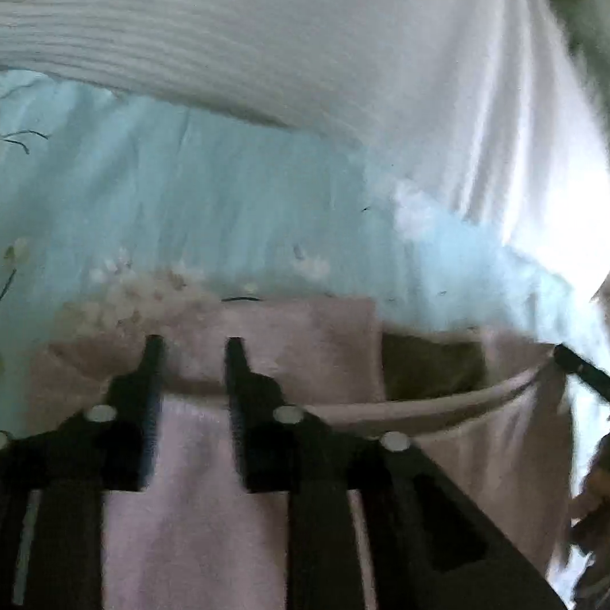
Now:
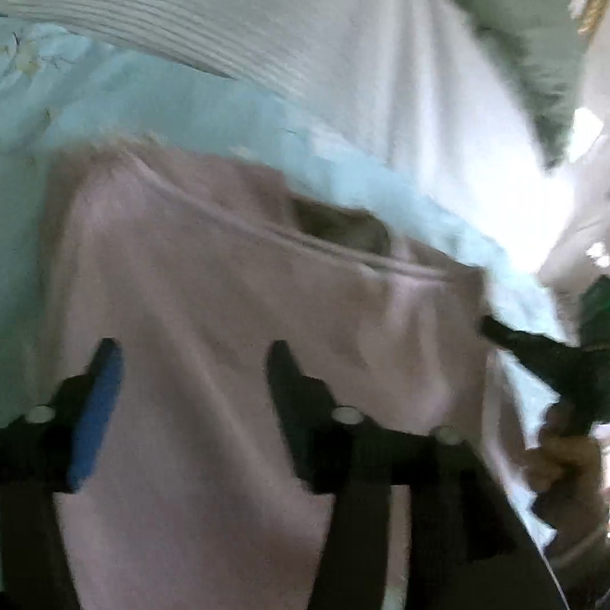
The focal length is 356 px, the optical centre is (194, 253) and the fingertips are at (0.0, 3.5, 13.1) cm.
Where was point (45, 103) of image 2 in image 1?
[8, 226]
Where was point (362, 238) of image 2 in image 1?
[460, 375]
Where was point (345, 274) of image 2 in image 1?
[445, 447]
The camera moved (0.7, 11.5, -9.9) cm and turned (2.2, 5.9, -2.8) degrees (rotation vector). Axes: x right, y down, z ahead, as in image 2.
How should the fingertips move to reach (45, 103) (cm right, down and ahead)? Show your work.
Match in image 1: (8, 226)
Lens distortion: too large to triangulate
Depth ≈ 26.3 cm
Right of the camera ≈ -12.6 cm
Down from the camera ≈ -12.7 cm
From the fingertips = (right, down, depth) − fingertips = (-12.6, -12.7, 26.3) − (0.0, 3.5, 13.1) = (-12.6, -16.2, 13.2) cm
Would closing now pinch that exact spot? no
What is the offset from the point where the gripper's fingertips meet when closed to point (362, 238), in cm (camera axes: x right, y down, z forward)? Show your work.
Match in image 1: (460, 375)
Lens distortion: too large to triangulate
Depth ≈ 29.8 cm
Right of the camera ≈ 15.3 cm
Down from the camera ≈ -1.3 cm
From the fingertips = (right, down, depth) − fingertips = (15.3, -1.3, 29.8) − (0.0, 3.5, 13.1) = (15.3, -4.8, 16.7) cm
Would closing now pinch that exact spot? no
